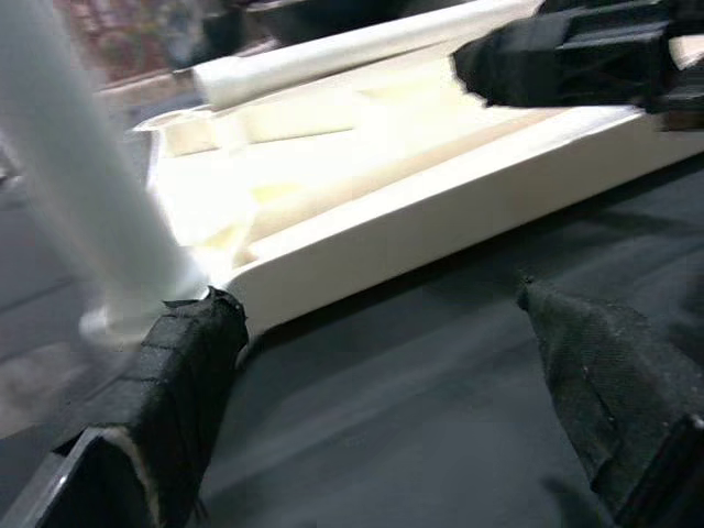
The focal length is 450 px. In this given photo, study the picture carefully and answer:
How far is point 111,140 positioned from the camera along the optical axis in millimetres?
166

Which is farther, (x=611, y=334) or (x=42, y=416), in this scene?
(x=42, y=416)

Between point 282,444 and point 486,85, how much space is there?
15.6 cm

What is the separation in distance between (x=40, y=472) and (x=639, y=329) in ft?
0.290

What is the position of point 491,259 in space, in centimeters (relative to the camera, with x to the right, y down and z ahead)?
(7.1, -0.4, 23.2)

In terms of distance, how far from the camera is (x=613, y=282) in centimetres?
20.0

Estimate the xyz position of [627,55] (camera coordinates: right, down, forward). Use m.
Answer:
(0.073, -0.056, 0.119)

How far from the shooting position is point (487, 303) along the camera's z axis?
207 mm

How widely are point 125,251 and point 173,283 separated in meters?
0.023

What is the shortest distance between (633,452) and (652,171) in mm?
235

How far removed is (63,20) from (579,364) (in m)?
0.184

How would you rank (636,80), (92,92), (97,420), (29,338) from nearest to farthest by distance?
(97,420) < (636,80) < (92,92) < (29,338)

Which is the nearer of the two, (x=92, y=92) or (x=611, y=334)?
(x=611, y=334)

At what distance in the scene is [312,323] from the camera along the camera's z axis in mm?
220

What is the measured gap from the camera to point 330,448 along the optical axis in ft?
0.539

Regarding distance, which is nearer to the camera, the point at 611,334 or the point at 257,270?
the point at 611,334

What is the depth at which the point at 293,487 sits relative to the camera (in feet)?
0.506

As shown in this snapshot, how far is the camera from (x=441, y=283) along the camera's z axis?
0.737ft

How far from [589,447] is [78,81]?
18.3 centimetres

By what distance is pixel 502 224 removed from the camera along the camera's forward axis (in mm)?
228

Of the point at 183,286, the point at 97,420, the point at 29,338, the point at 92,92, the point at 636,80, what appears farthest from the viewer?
the point at 29,338

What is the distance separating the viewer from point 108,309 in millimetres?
191

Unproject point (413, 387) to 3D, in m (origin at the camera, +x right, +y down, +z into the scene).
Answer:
(0.024, 0.048, 0.178)
